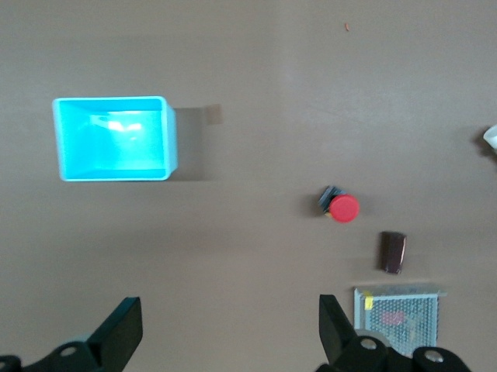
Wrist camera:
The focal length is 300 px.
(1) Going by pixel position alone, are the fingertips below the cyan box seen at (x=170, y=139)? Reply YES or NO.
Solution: YES.
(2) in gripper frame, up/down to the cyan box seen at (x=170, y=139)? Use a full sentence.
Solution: In tool coordinates, the vertical delta from the gripper's pointing axis to the cyan box seen at (x=170, y=139) is 108 millimeters up.
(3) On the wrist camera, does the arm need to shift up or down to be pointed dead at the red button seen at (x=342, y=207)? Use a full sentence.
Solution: In the gripper's camera frame, the direction toward the red button seen at (x=342, y=207) is up.
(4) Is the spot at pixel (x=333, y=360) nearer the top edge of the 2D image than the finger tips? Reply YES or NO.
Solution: NO.
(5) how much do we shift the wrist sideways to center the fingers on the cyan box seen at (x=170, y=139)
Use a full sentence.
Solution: Lining my fingers up with the cyan box seen at (x=170, y=139) takes a sideways move of 101 millimeters to the left.
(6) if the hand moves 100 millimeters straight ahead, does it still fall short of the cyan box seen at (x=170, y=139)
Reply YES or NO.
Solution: YES.
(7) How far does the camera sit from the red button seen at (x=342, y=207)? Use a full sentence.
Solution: From where the picture was taken, the red button seen at (x=342, y=207) is about 391 millimeters away.
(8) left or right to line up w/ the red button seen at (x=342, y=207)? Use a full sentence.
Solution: To grasp the red button seen at (x=342, y=207), the jaws have to slide right.
